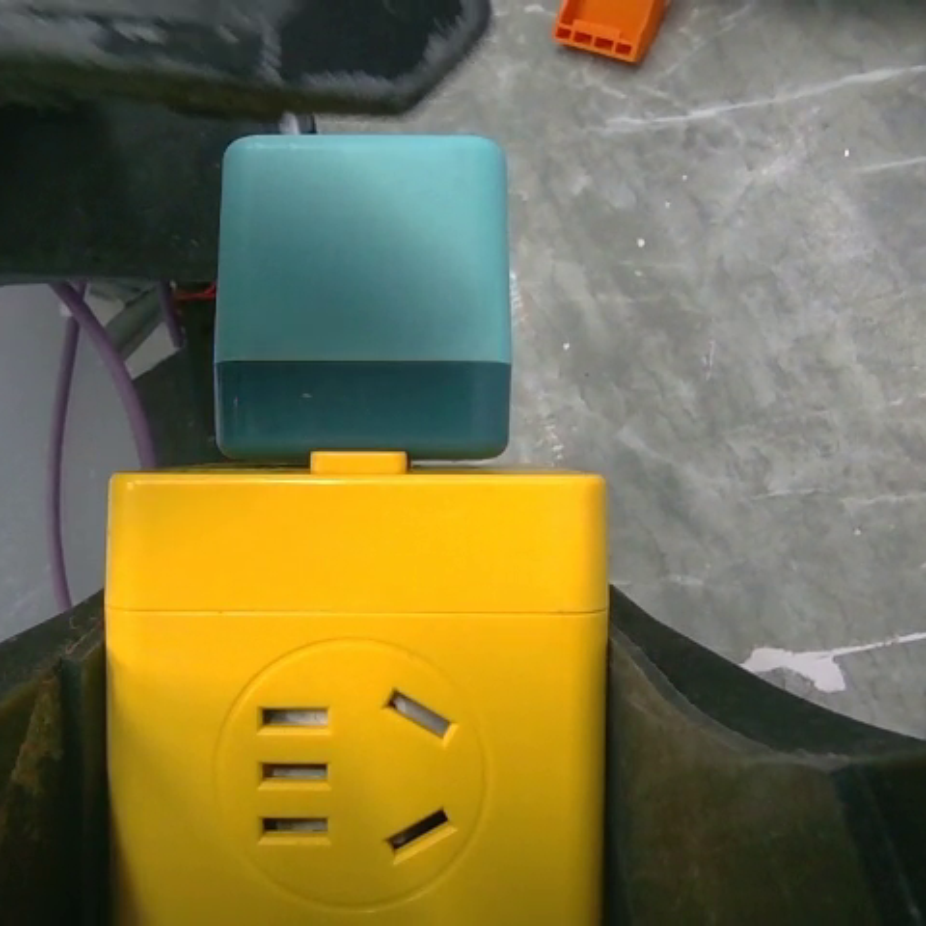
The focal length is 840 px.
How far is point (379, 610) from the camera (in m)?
0.093
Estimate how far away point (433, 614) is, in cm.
9.3
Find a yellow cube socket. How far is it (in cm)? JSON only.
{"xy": [357, 599], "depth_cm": 9.3}
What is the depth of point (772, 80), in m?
0.278
